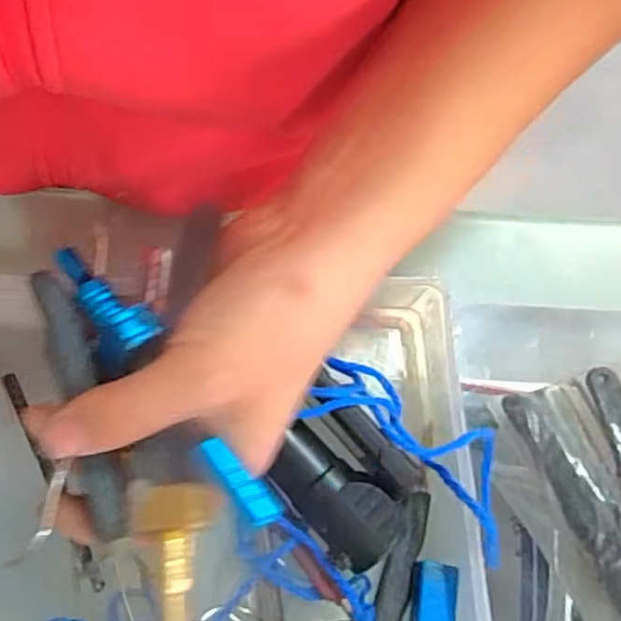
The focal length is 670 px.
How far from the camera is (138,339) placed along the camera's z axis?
197mm

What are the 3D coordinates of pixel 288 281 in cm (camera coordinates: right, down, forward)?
(-0.9, -0.8, 19.5)

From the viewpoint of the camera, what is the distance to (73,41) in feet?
0.579

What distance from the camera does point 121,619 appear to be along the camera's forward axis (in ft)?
0.791

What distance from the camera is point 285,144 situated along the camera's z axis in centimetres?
28.2

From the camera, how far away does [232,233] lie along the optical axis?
0.220 meters

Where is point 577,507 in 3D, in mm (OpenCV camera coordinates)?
(96, 76, 280)

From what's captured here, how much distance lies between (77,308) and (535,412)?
18.8 centimetres

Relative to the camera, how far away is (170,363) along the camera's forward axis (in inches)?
7.54

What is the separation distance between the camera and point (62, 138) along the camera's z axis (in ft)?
0.877

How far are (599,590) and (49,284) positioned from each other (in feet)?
0.772

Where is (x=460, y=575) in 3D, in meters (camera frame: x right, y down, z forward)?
(0.052, 0.100, 0.265)

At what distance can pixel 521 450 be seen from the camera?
0.293m

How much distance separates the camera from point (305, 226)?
20.3cm

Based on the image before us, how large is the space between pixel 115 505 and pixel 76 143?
153 millimetres
